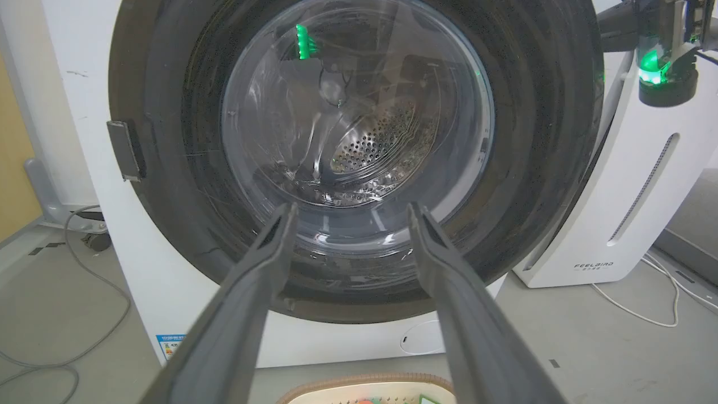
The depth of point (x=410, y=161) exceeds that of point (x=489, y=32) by 12.1cm.
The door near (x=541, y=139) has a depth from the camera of 31.3cm.
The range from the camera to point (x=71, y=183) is 81.6cm.
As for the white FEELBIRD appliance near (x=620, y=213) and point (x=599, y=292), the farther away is point (x=599, y=292).
